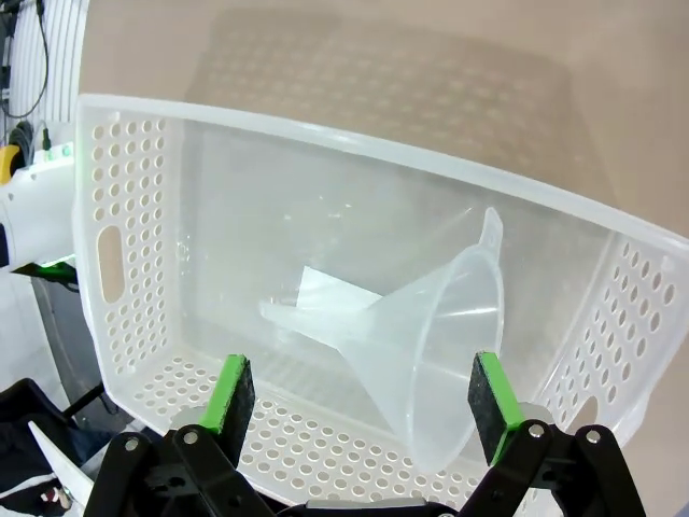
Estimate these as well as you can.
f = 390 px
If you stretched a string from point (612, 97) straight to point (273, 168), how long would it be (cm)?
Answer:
18.8cm
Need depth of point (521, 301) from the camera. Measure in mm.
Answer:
197mm
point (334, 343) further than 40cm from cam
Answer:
no
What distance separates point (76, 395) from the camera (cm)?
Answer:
216.4cm
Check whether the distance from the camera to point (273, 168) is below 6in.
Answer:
no
